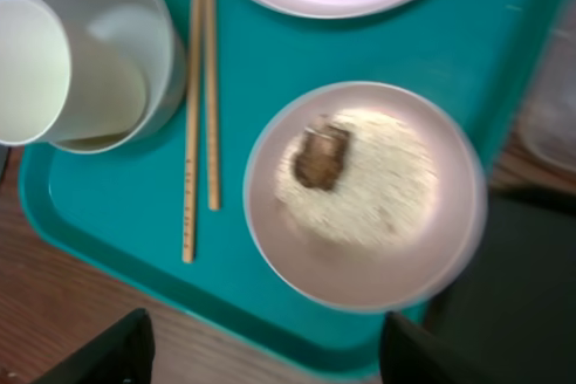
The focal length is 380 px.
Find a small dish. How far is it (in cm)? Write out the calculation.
Location: (386, 276)
Opposite edges: (244, 196), (485, 196)
Apparent size = 485 - 244 = 241 px
True size: about 13.0 cm
Distance from the camera = focal length * true size / apparent size = 380 * 13.0 / 241 = 20.5 cm
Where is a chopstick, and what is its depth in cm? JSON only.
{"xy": [193, 66], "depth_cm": 25.9}
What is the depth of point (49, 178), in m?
0.302
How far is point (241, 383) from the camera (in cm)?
27.2
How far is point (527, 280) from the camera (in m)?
0.221
